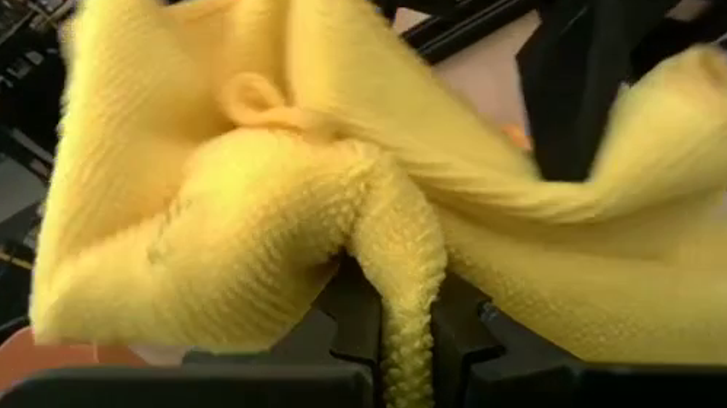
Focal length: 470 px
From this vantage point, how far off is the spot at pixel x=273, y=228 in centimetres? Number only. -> 8.6
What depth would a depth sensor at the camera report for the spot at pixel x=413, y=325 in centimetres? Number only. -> 7.9
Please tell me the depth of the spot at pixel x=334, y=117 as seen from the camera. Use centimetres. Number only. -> 9.9
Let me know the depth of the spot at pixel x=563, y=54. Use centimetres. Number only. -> 13.1
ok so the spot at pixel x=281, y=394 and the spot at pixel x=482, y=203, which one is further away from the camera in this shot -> spot at pixel x=482, y=203
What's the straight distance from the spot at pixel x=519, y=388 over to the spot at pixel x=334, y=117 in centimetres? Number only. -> 6.7
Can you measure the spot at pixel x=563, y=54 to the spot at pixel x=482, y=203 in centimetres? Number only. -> 5.7
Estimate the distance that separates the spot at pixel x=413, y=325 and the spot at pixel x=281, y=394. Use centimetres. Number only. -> 4.6
